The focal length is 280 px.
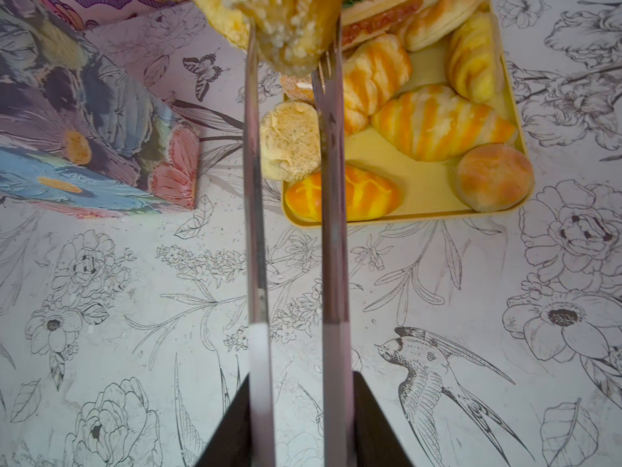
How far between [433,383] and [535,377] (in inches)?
3.47

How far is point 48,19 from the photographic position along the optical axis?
0.215 metres

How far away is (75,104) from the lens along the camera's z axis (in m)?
0.229

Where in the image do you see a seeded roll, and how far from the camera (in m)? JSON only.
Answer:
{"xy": [289, 141], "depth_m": 0.304}

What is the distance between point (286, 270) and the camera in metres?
0.329

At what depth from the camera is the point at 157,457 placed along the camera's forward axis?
0.309 m

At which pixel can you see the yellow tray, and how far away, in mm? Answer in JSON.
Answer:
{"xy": [409, 217], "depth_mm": 304}

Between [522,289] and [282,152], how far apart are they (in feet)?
0.903

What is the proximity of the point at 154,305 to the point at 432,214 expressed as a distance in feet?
1.171

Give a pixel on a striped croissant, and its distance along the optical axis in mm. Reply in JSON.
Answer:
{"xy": [442, 122], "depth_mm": 282}

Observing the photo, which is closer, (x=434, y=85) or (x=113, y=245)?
(x=434, y=85)

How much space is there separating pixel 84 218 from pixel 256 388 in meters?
0.481

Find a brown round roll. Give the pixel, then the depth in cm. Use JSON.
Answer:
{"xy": [494, 177], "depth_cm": 26.6}

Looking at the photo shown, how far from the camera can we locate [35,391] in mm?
362

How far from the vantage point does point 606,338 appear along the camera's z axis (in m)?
0.252

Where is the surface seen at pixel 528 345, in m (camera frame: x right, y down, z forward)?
(0.203, 0.097, 0.263)

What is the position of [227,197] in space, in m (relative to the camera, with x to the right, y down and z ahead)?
(-0.114, -0.046, 0.372)

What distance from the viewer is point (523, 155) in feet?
0.892

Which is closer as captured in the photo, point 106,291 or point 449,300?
point 449,300

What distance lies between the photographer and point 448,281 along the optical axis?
29.0cm

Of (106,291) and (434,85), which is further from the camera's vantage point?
(106,291)
